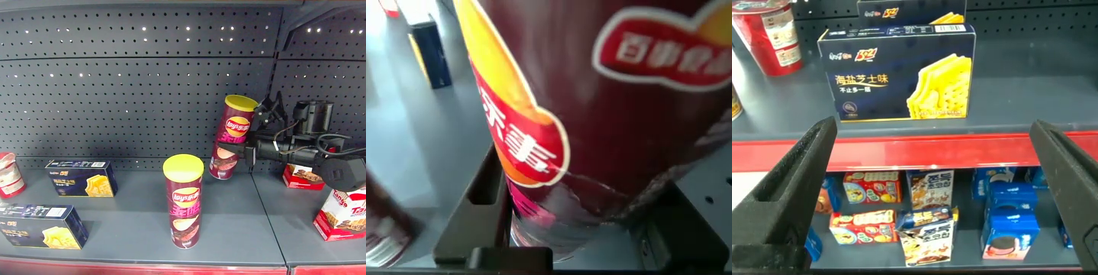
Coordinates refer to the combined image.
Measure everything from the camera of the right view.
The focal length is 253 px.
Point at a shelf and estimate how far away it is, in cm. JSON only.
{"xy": [1036, 103], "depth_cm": 33.0}
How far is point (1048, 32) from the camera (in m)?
0.490
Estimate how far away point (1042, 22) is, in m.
0.480
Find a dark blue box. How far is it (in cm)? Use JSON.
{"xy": [898, 72], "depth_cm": 27.0}
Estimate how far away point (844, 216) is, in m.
0.580
